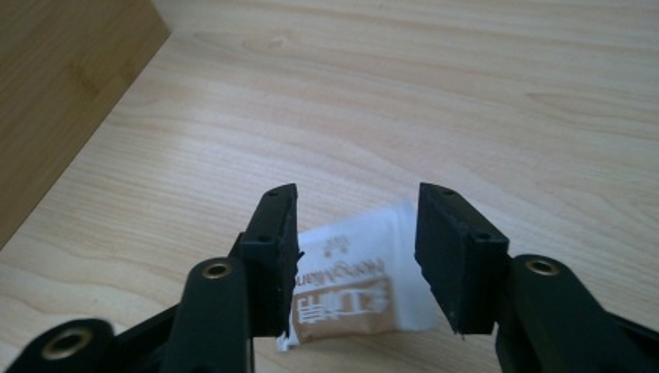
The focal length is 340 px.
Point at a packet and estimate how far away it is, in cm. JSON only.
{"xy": [362, 294], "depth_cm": 14.6}
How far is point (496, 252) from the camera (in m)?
0.069
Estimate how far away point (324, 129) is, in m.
0.187
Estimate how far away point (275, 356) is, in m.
0.139
